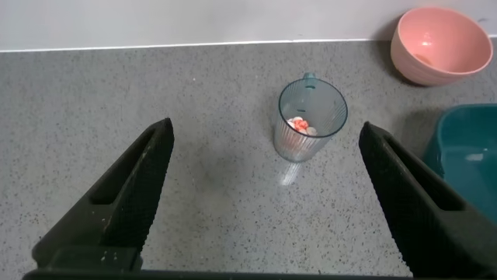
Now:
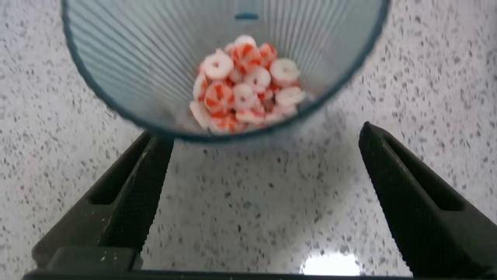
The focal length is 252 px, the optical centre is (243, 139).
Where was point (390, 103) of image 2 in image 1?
[351, 150]
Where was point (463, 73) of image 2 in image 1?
hidden
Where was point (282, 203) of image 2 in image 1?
[307, 184]
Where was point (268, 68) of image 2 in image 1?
[306, 129]
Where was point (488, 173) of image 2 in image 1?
hidden
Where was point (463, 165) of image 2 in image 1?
hidden
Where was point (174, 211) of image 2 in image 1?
[260, 183]
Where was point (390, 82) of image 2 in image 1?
[351, 142]
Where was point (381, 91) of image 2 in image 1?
[347, 145]
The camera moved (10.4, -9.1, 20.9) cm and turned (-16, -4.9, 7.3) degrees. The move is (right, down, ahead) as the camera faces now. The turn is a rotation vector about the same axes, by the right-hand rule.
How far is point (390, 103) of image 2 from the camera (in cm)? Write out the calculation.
Same point in image 1: (351, 150)
Lens distortion: small
Without the rotation = (351, 150) rotated by (16, 4.9, -7.3) degrees = (378, 61)
Disparity in y = 61 − 103 = -42 px
Pixels from centre = 61 − 139 = -78 px
Depth = (focal length × move down − pixels from centre × move ahead) ÷ disparity = (252 × (-9.1) − (-78) × 20.9) ÷ (-42) = (-2293.2 − (-1630.2)) ÷ (-42) = -663 ÷ (-42) = 15.8 cm
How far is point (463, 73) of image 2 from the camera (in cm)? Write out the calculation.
Same point in image 1: hidden, so can't triangulate
Depth by eye ≈ 15.8 cm
